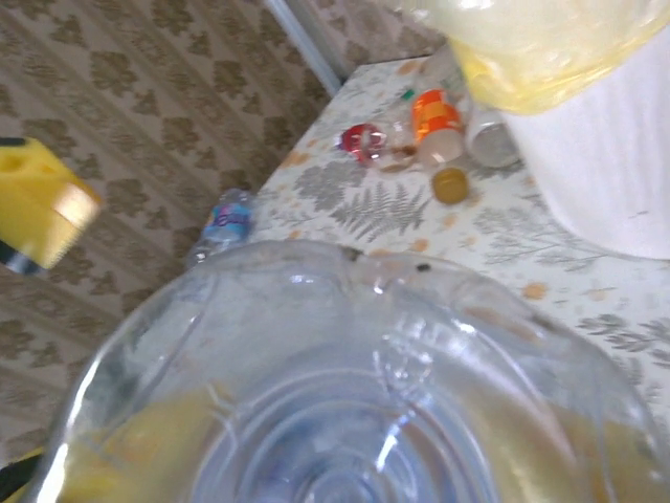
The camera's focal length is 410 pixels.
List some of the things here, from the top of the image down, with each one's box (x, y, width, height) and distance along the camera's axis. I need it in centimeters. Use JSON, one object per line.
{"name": "yellow plastic bag", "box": [379, 0, 291, 114], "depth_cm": 21.5}
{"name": "white trash bin", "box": [504, 26, 166, 233], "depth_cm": 25.3}
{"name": "bottle with orange label", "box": [411, 89, 53, 83], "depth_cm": 47.6}
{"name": "bottle with red label", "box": [339, 90, 78, 83], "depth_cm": 58.1}
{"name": "clear plastic cup", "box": [465, 100, 55, 68], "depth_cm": 42.7}
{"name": "yellow bottle cap", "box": [431, 167, 38, 37], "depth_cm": 44.6}
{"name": "bottle with blue label", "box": [186, 189, 66, 79], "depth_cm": 66.4}

